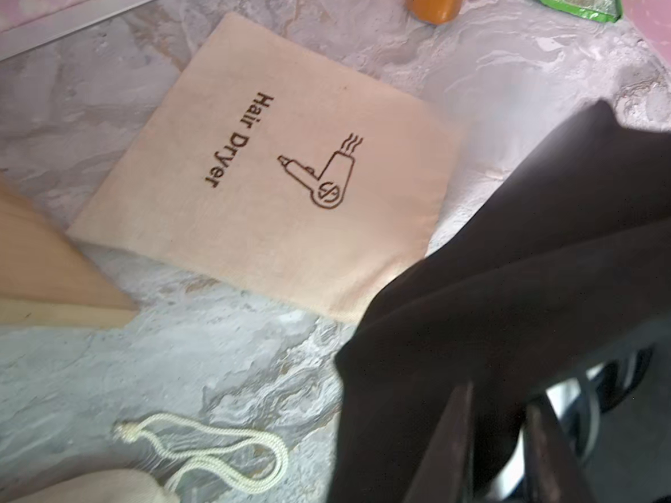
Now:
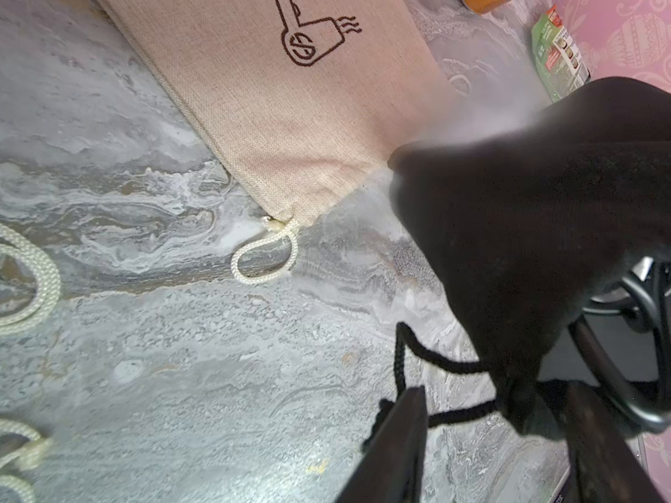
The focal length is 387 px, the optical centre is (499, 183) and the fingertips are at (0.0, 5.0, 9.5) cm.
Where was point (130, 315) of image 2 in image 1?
[328, 439]
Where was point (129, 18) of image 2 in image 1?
[223, 276]
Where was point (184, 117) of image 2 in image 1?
[287, 305]
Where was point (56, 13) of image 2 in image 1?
[195, 298]
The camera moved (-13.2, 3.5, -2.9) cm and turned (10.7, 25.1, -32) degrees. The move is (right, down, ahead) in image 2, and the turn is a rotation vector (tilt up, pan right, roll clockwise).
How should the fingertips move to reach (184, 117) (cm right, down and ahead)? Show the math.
Same point in image 1: (287, 305)
Lens distortion: small
With the camera's turn undone = (287, 305) rotated by (-10.7, -25.1, 32) degrees = (-145, 193)
Disparity in x = -145 − 184 = -329 px
Pixels from centre = -145 − 499 = -644 px
Depth = (focal length × move right − pixels from centre × move ahead) ÷ disparity = (387 × (-13.2) − (-644) × (-2.9)) ÷ (-329) = (-5108.4 − 1867.6) ÷ (-329) = -6976 ÷ (-329) = 21.2 cm
Right of the camera ≈ -17.3 cm
Down from the camera ≈ -3.4 cm
From the fingertips = (right, down, depth) − fingertips = (-17.3, -3.4, 21.2) − (0.0, 5.0, 9.5) = (-17.3, -8.4, 11.7) cm
Would the fingertips close on that exact spot? no
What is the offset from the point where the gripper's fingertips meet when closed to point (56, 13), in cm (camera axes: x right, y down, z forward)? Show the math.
Same point in image 1: (195, 298)
Lens distortion: small
With the camera's turn undone = (195, 298) rotated by (-10.7, -25.1, 32) degrees = (-365, 89)
Disparity in x = -365 − 56 = -421 px
Pixels from centre = -365 − 499 = -864 px
Depth = (focal length × move right − pixels from centre × move ahead) ÷ disparity = (387 × (-13.2) − (-864) × (-2.9)) ÷ (-421) = (-5108.4 − 2505.6) ÷ (-421) = -7614 ÷ (-421) = 18.1 cm
Right of the camera ≈ -20.8 cm
Down from the camera ≈ -7.5 cm
From the fingertips = (right, down, depth) − fingertips = (-20.8, -7.5, 18.1) − (0.0, 5.0, 9.5) = (-20.8, -12.5, 8.6) cm
Would the fingertips close on that exact spot? no
